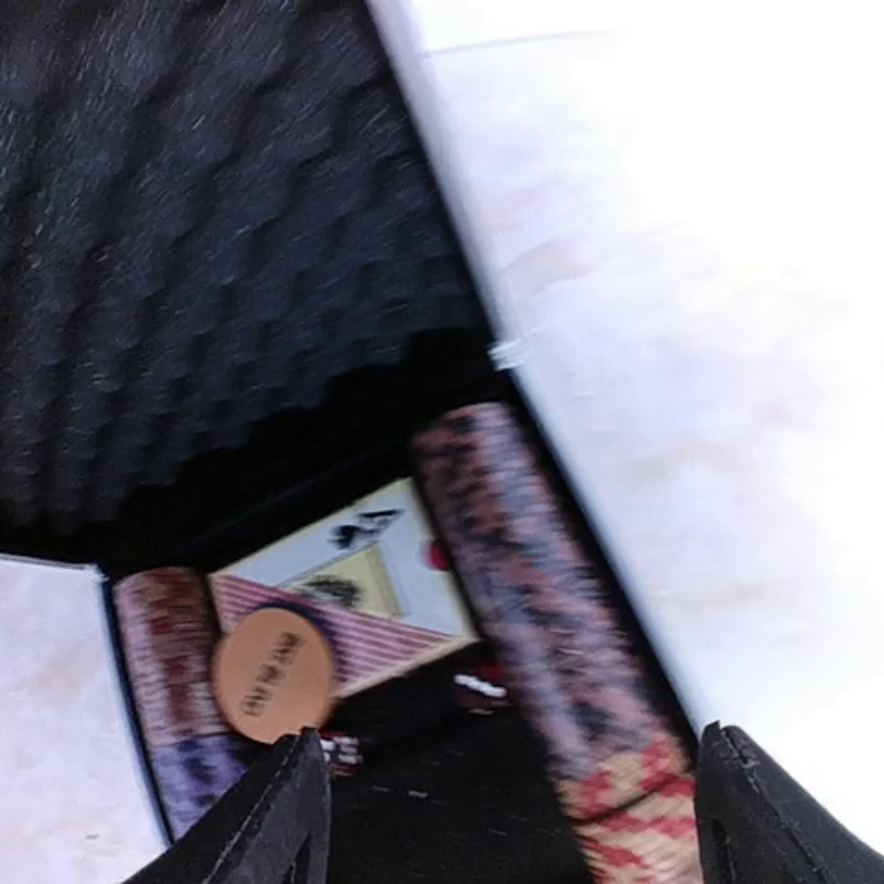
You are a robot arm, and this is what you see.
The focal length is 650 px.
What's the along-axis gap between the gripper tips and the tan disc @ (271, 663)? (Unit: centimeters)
9.3 cm
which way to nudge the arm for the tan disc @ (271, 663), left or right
left
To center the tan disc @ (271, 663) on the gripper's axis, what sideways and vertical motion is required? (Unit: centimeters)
8.1 cm to the left and 7.5 cm down
